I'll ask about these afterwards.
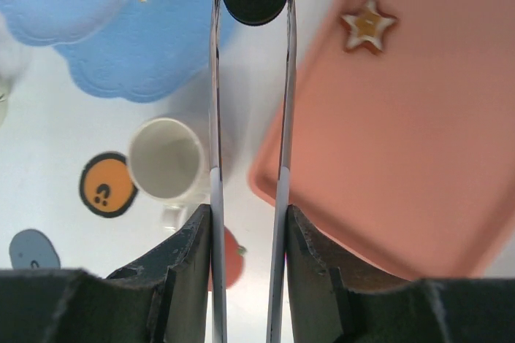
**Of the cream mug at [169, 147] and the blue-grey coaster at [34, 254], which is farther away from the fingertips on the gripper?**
blue-grey coaster

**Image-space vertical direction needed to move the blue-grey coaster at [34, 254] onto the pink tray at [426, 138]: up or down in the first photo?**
up

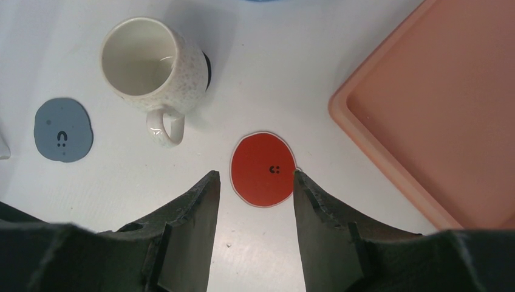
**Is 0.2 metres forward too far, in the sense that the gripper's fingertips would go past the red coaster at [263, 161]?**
yes

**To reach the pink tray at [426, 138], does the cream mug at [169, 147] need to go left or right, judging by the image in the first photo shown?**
right

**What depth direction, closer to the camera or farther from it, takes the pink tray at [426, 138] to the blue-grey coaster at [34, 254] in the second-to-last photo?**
farther

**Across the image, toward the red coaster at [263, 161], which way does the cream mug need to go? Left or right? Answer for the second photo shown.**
right

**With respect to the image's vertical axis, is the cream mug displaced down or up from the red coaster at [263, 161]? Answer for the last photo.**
up

